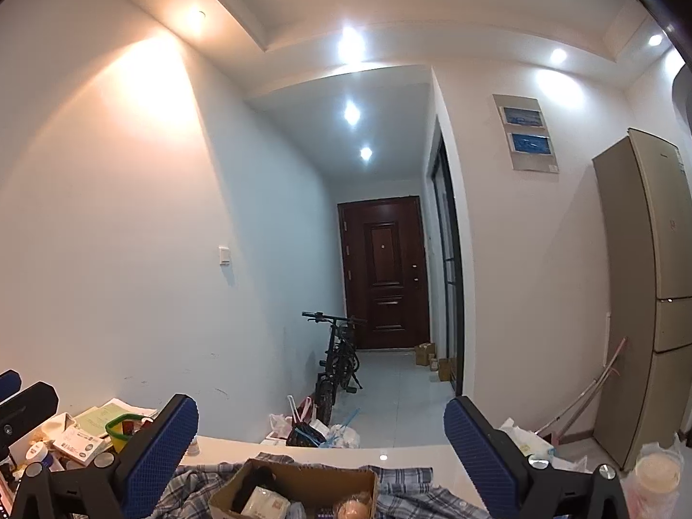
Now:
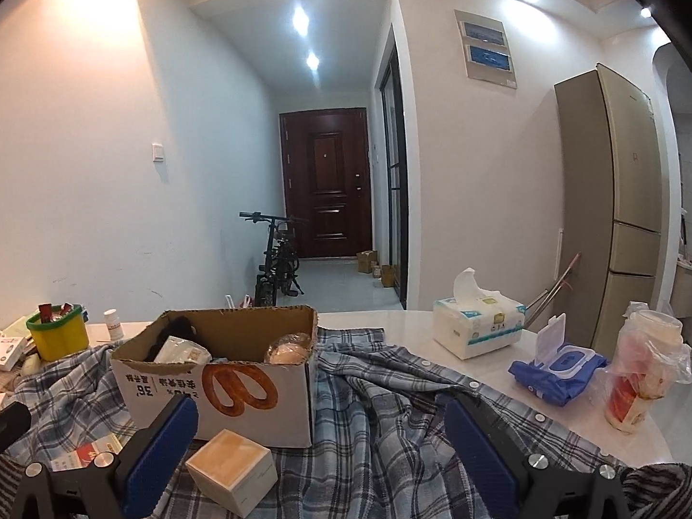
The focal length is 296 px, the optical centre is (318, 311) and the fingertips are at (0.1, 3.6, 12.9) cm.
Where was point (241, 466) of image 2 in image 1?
out of view
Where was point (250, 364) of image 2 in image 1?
out of view
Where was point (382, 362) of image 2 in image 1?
[426, 506]
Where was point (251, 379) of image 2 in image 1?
out of view
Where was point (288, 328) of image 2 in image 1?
[354, 487]
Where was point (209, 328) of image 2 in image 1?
[287, 477]
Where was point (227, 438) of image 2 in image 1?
out of view
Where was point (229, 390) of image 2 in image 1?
out of view
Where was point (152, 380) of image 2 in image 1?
out of view
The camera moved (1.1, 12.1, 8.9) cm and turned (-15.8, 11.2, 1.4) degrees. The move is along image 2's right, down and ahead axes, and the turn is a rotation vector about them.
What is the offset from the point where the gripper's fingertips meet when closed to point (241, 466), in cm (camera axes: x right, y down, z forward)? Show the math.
In image 1: out of view, so can't triangulate
Estimated depth ≈ 19.3 cm
Right of the camera ≈ -5.7 cm
Down from the camera ≈ 11.5 cm
Offset = (right, down, depth) − fingertips = (-5.7, 11.5, 19.3) − (0.1, 3.6, 12.9) = (-5.8, 7.9, 6.4) cm
Between the fingers? no
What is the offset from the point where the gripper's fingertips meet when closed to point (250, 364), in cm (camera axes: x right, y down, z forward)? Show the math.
In image 1: out of view, so can't triangulate
Estimated depth ≈ 22.6 cm
Right of the camera = (x − centre x) × depth ÷ focal length = (250 − 318) × 22.6 ÷ 296 = -5.2 cm
Down from the camera = (y − centre y) × depth ÷ focal length = (364 − 311) × 22.6 ÷ 296 = 4.0 cm
Offset = (right, down, depth) − fingertips = (-5.2, 4.0, 22.6) − (0.1, 3.6, 12.9) = (-5.3, 0.4, 9.7) cm
Between the fingers? no
